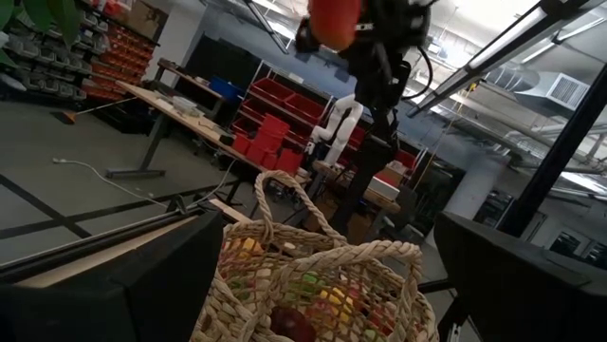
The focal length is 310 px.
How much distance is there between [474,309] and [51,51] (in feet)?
14.355

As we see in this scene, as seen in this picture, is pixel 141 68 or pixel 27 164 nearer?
pixel 27 164

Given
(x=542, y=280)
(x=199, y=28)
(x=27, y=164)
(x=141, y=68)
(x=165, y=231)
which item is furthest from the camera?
(x=199, y=28)

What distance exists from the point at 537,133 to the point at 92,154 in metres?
4.989

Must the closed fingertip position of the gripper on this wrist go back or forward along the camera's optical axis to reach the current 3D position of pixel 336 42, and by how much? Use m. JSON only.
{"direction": "forward", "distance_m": 0.294}

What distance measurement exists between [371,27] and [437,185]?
15.230ft

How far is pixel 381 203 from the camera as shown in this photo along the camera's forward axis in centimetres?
232.9

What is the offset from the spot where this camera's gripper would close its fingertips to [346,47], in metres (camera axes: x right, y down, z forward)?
(0.045, -0.191, 0.305)

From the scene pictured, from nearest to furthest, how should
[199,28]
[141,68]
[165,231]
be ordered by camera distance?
[165,231] → [141,68] → [199,28]

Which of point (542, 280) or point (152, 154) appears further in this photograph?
point (152, 154)

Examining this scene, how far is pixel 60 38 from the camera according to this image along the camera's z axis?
3.256 m

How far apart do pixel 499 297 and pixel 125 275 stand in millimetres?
87

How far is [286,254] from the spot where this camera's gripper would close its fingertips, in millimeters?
394

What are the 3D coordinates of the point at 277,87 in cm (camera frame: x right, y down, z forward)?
(-33.7, -101.9, 362.5)

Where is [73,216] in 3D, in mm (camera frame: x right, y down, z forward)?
(-1493, 268, 1952)

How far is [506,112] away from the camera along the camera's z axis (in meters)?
3.873

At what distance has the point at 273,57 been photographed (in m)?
4.855

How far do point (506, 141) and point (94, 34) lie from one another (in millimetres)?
5509

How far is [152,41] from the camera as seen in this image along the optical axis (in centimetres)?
384.8

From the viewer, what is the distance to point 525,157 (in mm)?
4445

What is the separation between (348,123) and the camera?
2349 mm

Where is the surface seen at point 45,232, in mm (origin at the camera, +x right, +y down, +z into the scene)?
(-1476, 327, 1718)

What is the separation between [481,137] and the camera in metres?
4.590

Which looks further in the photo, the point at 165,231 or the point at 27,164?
the point at 27,164

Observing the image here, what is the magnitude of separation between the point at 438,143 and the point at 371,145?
171.69 inches

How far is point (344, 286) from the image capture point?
1.549 ft

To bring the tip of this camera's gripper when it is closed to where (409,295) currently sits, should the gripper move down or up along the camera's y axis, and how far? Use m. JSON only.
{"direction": "down", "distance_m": 0.113}
